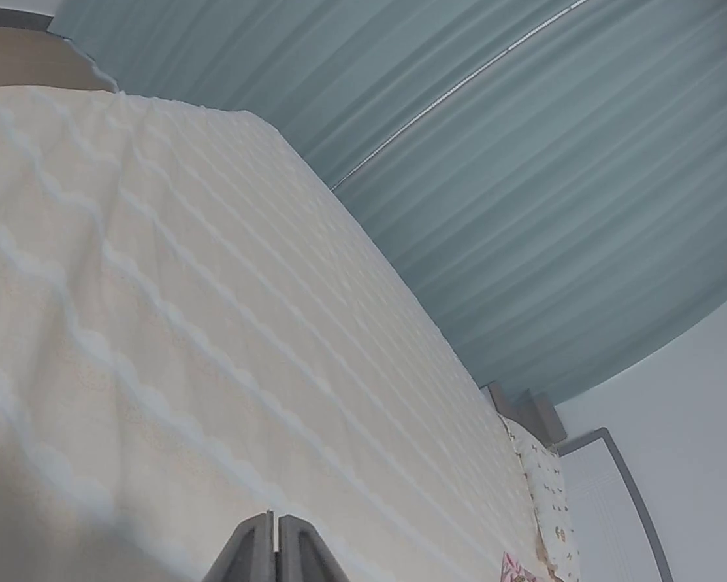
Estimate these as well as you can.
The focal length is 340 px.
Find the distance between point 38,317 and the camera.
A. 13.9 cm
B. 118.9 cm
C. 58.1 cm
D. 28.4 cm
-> A. 13.9 cm
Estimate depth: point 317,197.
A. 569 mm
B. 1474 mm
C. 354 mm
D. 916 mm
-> D. 916 mm
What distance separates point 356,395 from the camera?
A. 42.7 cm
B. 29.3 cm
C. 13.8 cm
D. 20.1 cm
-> A. 42.7 cm
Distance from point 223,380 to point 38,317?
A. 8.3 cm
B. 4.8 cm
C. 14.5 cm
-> C. 14.5 cm
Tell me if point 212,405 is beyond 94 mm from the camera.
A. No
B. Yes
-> B. Yes
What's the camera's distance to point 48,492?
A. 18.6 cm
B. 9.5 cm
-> B. 9.5 cm
